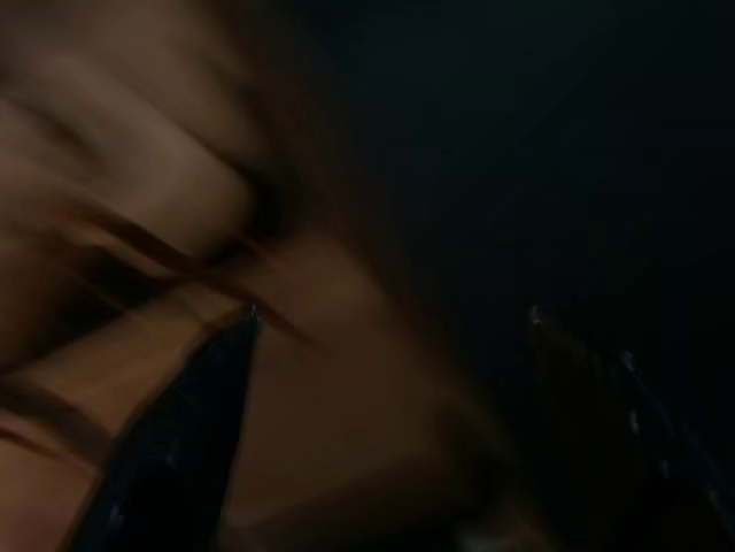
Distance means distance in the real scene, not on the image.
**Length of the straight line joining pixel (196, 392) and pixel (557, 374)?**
~6.7 centimetres

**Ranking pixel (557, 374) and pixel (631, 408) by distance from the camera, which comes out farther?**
That's pixel (557, 374).

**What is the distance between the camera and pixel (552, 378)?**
Around 9.3 centimetres.

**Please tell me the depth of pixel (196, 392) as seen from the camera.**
Pixel (196, 392) sits about 7.6 centimetres away.

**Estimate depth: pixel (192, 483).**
About 7.0 centimetres from the camera.

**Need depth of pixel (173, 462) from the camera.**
It's about 6.6 centimetres away.

